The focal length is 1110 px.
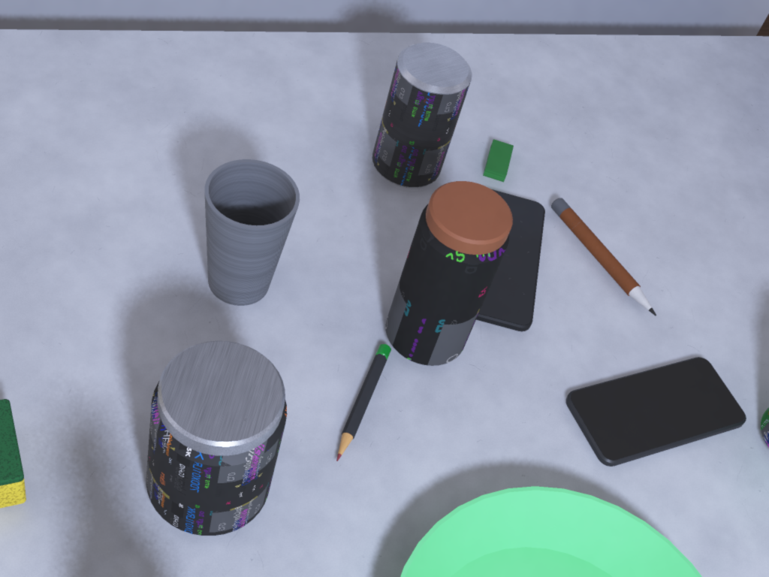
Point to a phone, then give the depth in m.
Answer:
(654,410), 0.905 m

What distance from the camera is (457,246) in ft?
2.581

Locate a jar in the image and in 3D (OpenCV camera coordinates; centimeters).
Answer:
(448, 272), at (4.7, -1.2, 80.4)

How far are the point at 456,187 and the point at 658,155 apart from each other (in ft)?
1.280

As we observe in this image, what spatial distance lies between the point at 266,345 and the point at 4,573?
0.855 ft

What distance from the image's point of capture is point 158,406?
69.3cm

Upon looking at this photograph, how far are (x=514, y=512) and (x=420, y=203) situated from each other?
0.330 meters

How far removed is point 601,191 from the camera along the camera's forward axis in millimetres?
1074

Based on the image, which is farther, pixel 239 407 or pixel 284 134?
pixel 284 134

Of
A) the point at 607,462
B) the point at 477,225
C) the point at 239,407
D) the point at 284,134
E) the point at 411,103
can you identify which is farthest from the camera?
the point at 284,134

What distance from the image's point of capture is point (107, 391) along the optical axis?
2.701 feet

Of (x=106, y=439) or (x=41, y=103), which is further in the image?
(x=41, y=103)

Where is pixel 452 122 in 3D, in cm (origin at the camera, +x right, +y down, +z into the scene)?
(6.0, -14.6, 97.1)

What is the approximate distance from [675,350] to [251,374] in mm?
420

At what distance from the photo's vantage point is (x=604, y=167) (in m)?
1.097

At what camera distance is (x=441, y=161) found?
1.012 meters

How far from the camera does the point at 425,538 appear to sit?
748mm

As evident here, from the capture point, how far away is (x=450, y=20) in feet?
4.237

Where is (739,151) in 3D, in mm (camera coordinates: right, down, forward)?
(370, -143, 1157)
